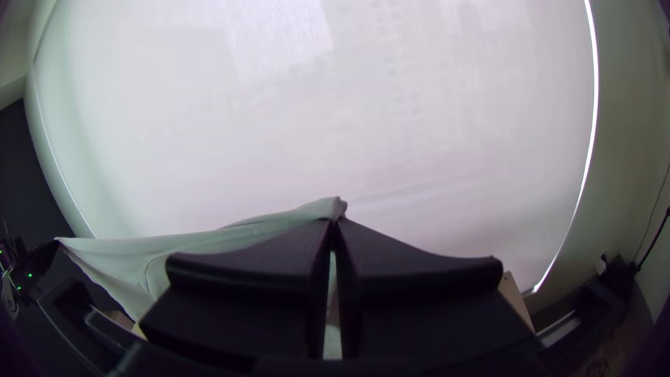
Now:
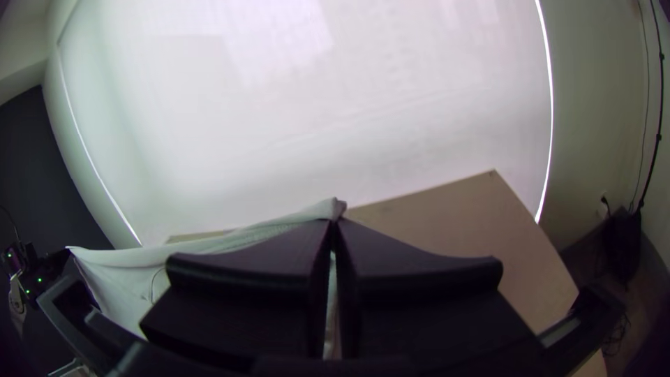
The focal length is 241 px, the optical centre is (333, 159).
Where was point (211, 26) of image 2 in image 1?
[174, 88]
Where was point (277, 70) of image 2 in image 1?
[264, 164]
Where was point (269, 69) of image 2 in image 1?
[254, 162]
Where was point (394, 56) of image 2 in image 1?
[426, 161]
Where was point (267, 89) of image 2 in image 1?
[252, 186]
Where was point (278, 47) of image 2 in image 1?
[266, 135]
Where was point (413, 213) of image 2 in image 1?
hidden
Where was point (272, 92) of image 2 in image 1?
[259, 190]
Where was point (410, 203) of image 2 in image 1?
hidden
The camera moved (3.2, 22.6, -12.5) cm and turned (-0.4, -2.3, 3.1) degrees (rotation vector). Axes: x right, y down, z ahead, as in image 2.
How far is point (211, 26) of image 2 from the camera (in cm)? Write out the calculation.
In image 1: (174, 88)
Lens distortion: too large to triangulate
Estimated depth: about 48.7 cm
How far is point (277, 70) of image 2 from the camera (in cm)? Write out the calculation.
In image 1: (264, 164)
Lens distortion: too large to triangulate
Estimated depth: about 53.5 cm
